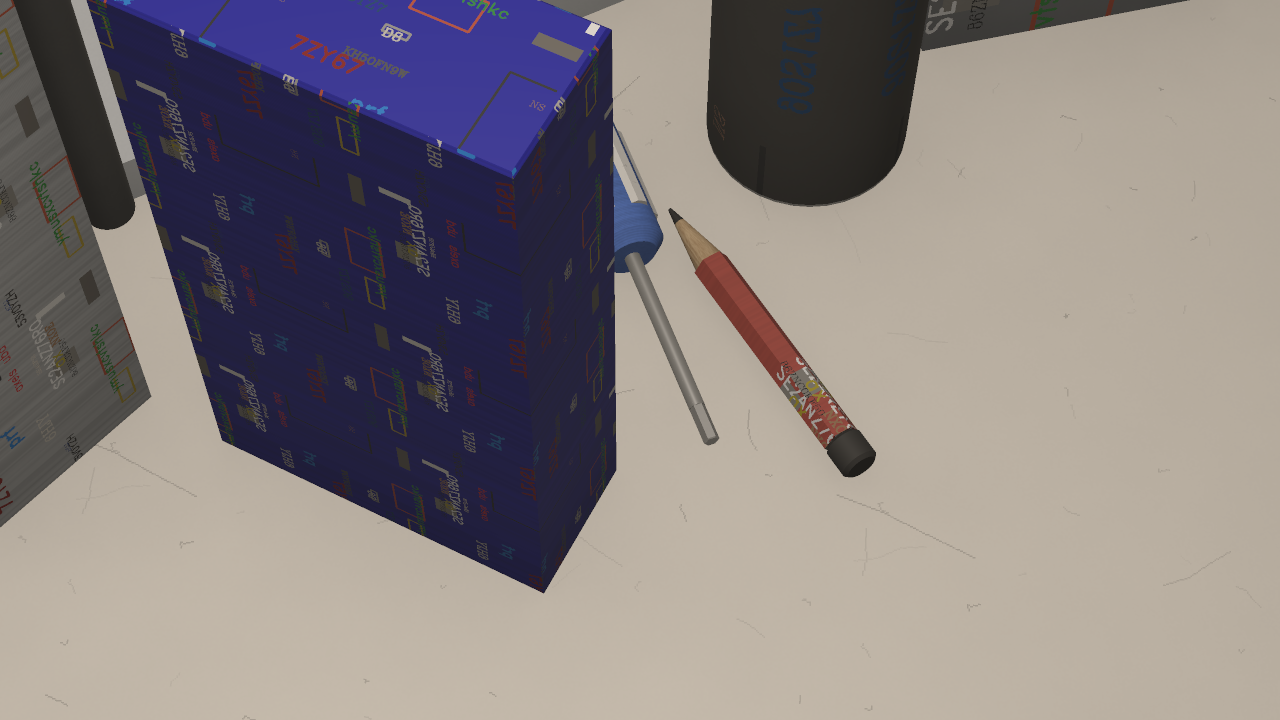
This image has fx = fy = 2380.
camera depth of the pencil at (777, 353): 0.592 metres.
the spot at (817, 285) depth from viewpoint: 0.614 metres.
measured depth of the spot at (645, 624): 0.565 metres.
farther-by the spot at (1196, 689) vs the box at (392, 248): 0.094 metres.
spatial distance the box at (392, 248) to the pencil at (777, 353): 0.155 metres.
